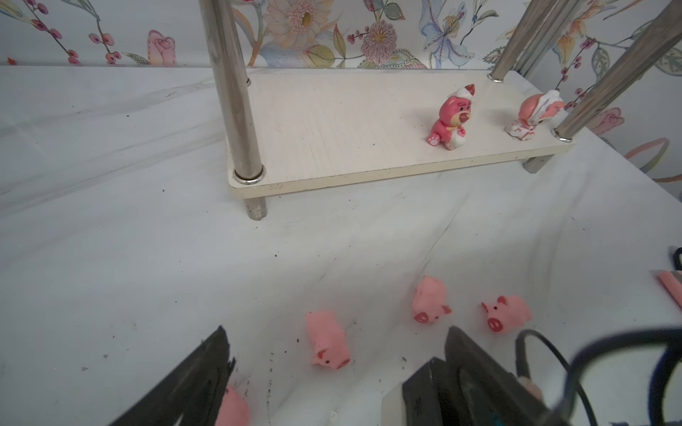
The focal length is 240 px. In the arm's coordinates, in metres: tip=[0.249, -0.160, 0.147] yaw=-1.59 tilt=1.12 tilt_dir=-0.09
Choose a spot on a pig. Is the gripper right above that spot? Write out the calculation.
Pig: pixel (329, 343)
Going straight down, the gripper lands at: (312, 375)
Error right in the image ~ 0.012 m
Error up in the image ~ 0.019 m
Image right, in the arm's axes = (cos(yaw), sin(yaw)) = (cos(-1.59), sin(-1.59)) = (-0.019, -1.000)
Image up, in the arm's axes = (-sin(yaw), cos(yaw)) = (1.000, -0.019)
Move = error right * image right + error up * image up = 0.012 * (-0.019, -1.000) + 0.019 * (1.000, -0.019) = (0.019, -0.012) m
New position = tip + move = (0.249, -0.160) + (0.019, -0.012) = (0.268, -0.172) m
Length of the move = sqrt(0.019**2 + (-0.012)**2) = 0.022 m
Lined up (within 0.02 m)? 0.022 >= 0.02, so no
